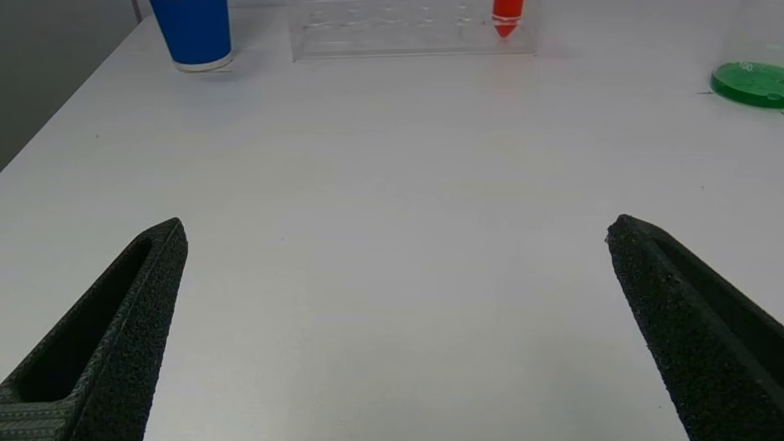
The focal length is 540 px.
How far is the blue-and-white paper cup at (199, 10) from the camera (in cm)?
48.8
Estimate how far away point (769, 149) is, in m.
0.370
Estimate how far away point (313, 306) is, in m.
0.282
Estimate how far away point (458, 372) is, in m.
0.247
